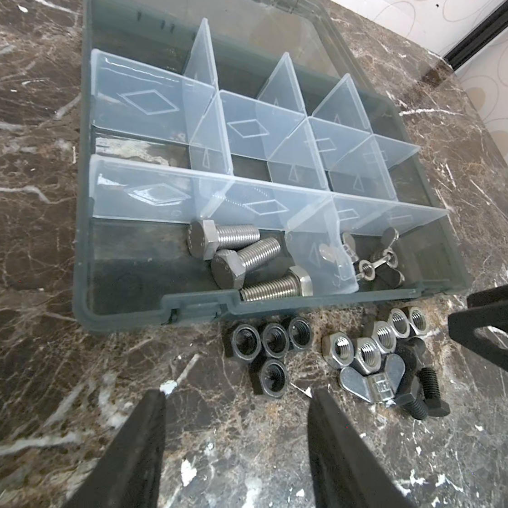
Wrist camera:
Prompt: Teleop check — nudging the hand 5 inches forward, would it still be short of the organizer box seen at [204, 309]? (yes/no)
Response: No

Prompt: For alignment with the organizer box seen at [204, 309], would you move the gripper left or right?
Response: The answer is left.

